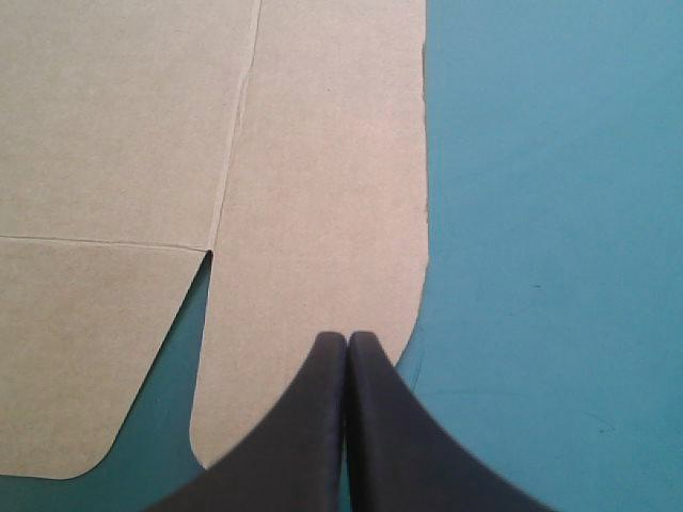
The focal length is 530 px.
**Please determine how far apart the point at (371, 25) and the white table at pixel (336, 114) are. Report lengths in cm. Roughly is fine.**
no white table in view

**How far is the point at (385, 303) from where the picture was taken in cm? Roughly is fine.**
23 cm

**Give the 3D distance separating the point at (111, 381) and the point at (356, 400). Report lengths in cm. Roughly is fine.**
16 cm

